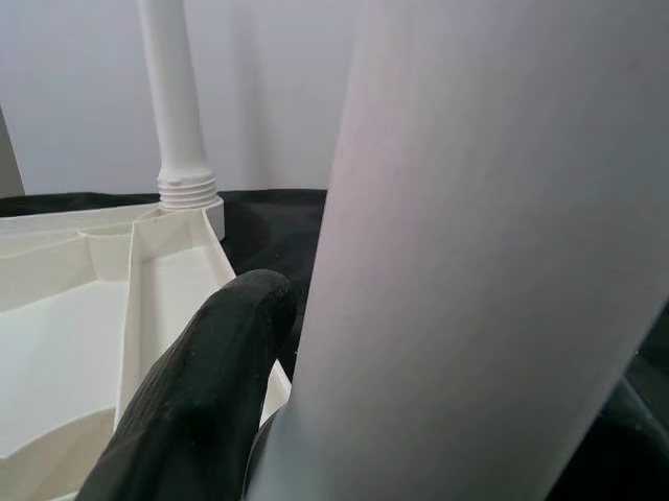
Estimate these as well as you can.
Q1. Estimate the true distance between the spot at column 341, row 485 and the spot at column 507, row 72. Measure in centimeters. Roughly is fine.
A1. 6 cm.

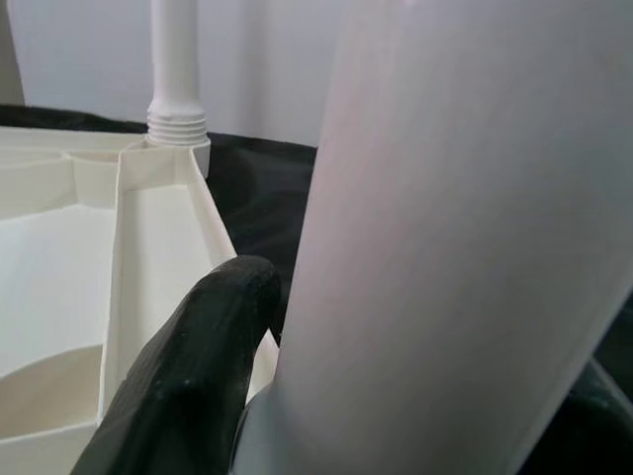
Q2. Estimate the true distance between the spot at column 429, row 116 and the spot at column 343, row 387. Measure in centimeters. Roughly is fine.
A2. 4 cm.

